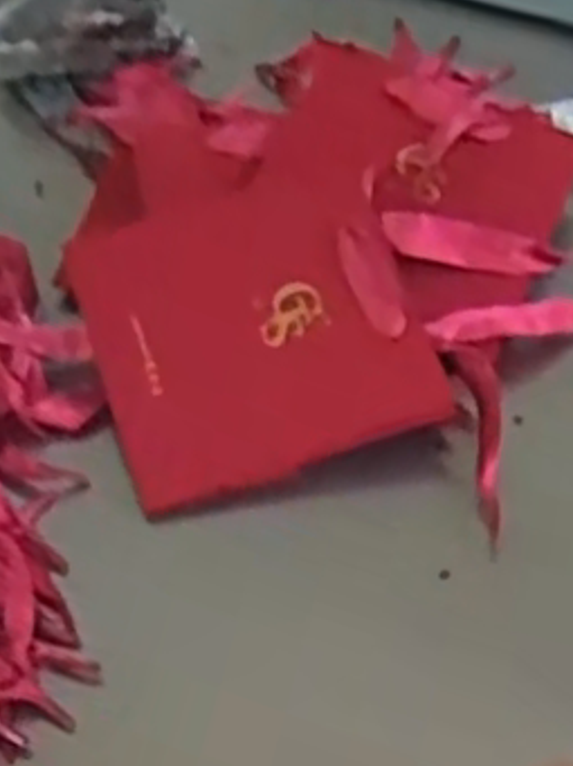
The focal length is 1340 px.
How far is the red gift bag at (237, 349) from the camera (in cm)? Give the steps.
Edge pixels: (117, 438), (428, 340)
Physical span ≈ 14.7 cm
Span in pixels = √((428 - 117)² + (438 - 340)²) = 326 px
Depth = focal length × physical span / span in pixels = 1340 × 14.7 / 326 = 60.4 cm
